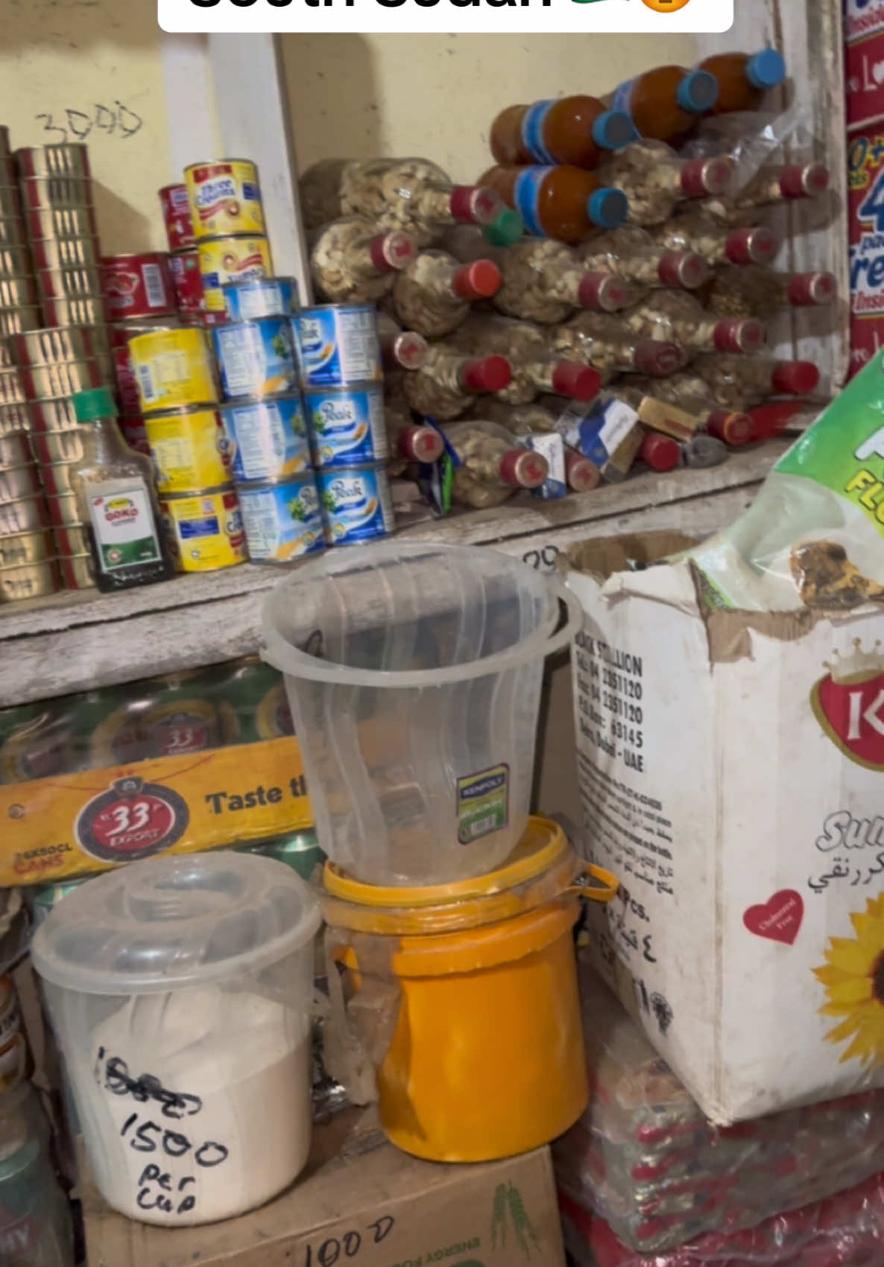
- Say the depth of the yellow plastic bucket at <475, 999>. Answer in metres. Leave out the unit.
= 1.082
- Kindly provide the distance between the goko seasoning bottle at <115, 500> and the yellow plastic bucket at <475, 999>. Answer in metres. Leave out the unit.
= 0.481
- Please report the distance between the lens and the clear plastic bucket at <416, 702>. Answer in metres. Leave out the unit.
= 1.091
- Which of the spot at pixel <549, 83> or the spot at pixel <110, 842> is the shorter distance from the camera?
= spot at pixel <110, 842>
- distance camera the goko seasoning bottle
Answer in metres. Leave out the unit.
= 1.174
